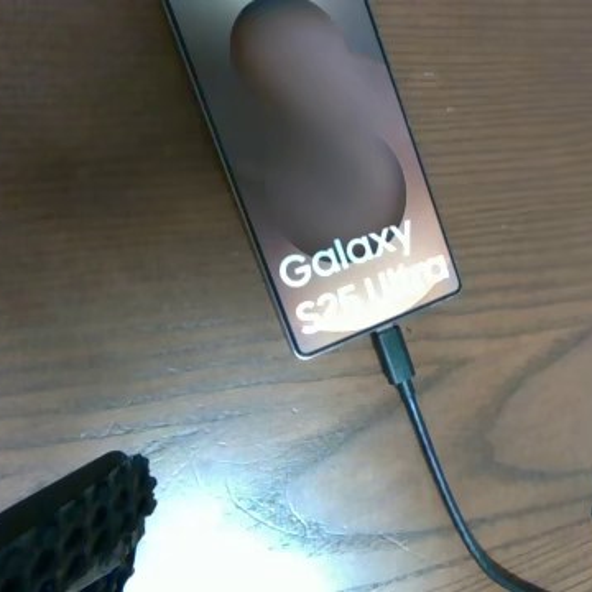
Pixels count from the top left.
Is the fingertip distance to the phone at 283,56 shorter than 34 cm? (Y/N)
Y
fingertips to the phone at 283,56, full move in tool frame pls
left 3.4 cm, up 6.5 cm, forward 15.0 cm
